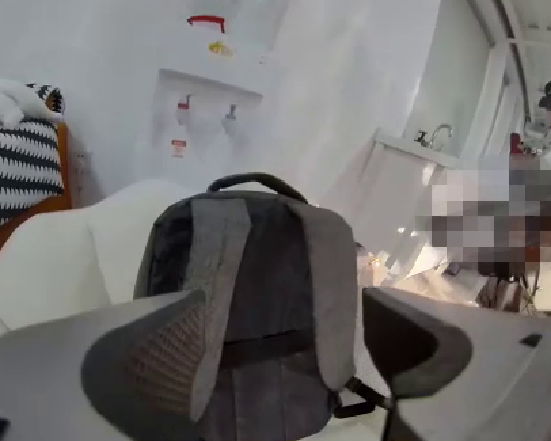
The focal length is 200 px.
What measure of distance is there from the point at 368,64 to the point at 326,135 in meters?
0.405

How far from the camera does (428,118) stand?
3.566 ft

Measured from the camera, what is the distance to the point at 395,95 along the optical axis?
0.881 metres

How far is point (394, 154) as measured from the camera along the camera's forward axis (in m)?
0.889

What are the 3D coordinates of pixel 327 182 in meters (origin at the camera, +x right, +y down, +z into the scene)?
(0.268, -0.191, 1.011)

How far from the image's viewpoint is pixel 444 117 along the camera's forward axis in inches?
46.16

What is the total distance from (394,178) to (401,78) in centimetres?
56.2

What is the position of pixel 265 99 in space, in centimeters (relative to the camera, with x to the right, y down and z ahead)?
(-2.4, -28.0, 42.5)

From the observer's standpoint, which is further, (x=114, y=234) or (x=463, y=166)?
(x=463, y=166)

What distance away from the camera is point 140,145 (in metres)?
0.383

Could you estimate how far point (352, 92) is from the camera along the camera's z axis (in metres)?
0.790

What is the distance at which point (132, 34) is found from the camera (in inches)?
16.05

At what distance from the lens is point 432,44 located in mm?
814

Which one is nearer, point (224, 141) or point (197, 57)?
point (197, 57)

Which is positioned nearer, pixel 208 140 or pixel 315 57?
pixel 208 140

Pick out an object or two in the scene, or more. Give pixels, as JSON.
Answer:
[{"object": "backpack", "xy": [266, 259]}]

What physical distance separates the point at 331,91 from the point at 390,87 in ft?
1.268

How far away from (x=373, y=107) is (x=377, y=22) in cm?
42.6
